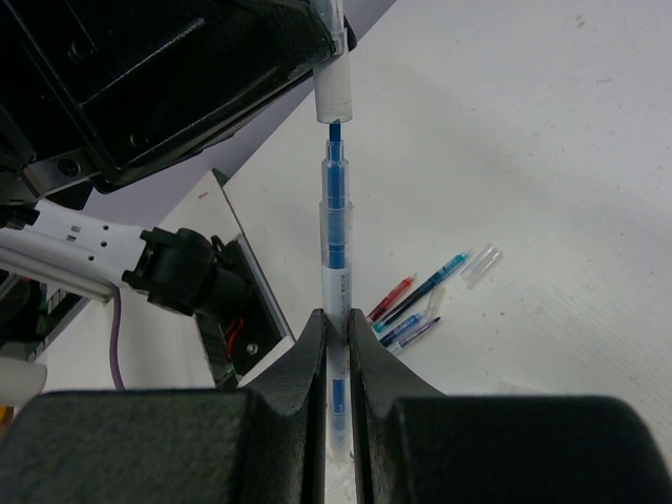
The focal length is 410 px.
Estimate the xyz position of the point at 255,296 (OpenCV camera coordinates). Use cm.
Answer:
(-11.2, 4.8, 52.4)

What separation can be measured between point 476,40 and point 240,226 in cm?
40.6

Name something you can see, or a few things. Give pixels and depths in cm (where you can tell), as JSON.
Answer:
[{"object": "blue pen", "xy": [334, 247], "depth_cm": 12.8}, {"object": "loose clear cap", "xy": [481, 265]}]

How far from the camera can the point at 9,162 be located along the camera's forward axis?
0.171 m

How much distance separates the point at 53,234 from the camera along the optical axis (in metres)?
0.401

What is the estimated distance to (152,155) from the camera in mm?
127

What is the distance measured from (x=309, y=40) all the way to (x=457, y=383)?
31.7 centimetres

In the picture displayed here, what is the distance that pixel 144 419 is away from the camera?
3.3 centimetres

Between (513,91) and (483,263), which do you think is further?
(513,91)

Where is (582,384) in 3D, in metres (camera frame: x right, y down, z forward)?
(0.175, 0.093, 0.300)

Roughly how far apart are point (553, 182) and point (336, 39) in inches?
13.19

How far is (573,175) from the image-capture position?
36.7cm

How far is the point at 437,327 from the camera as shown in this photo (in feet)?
1.256

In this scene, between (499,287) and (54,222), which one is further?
(54,222)

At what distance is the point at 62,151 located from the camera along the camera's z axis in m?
0.127

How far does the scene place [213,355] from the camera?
53.2 centimetres

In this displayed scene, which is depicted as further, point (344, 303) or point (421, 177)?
point (421, 177)

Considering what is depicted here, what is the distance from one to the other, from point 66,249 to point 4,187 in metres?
0.237
